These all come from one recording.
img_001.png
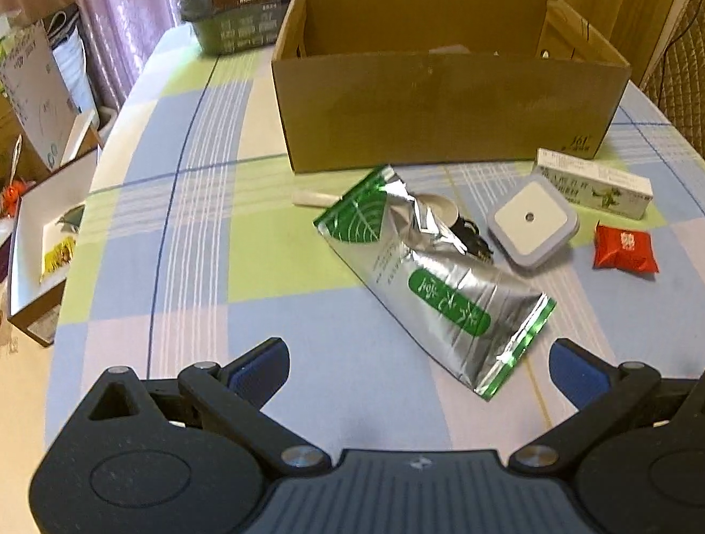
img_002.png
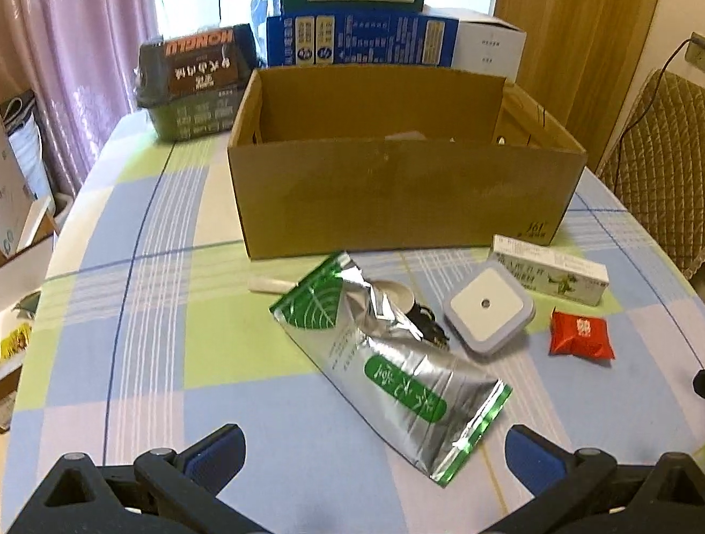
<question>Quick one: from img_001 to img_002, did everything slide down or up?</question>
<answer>down</answer>
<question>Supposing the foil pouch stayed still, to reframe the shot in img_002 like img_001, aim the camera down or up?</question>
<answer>down</answer>
